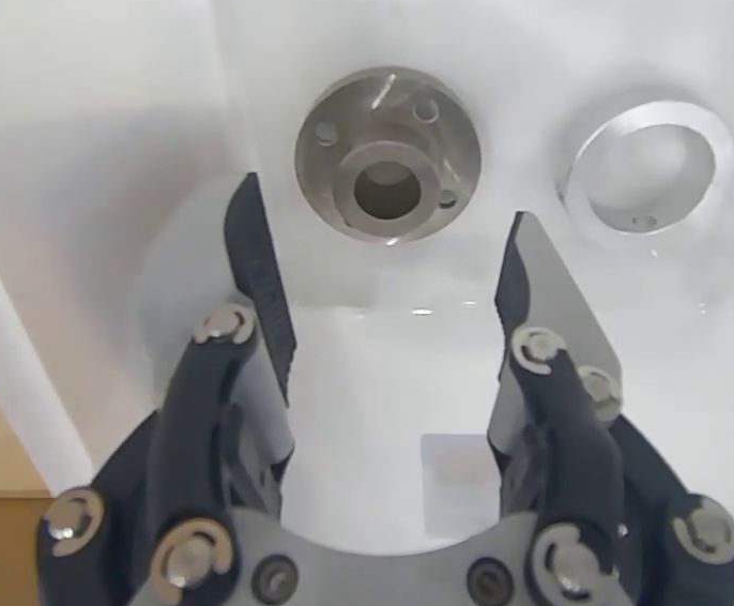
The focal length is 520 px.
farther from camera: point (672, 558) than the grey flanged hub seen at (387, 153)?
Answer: No.
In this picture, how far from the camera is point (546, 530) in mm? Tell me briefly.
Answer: Around 68 mm.
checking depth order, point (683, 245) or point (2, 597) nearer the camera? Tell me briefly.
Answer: Point (683, 245) is nearer.
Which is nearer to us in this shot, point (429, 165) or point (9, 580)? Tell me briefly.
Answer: Point (429, 165) is closer to the camera.
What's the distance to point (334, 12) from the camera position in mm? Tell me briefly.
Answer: Close to 132 mm.
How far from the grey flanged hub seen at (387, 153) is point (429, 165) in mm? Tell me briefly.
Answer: Somewhere around 13 mm.
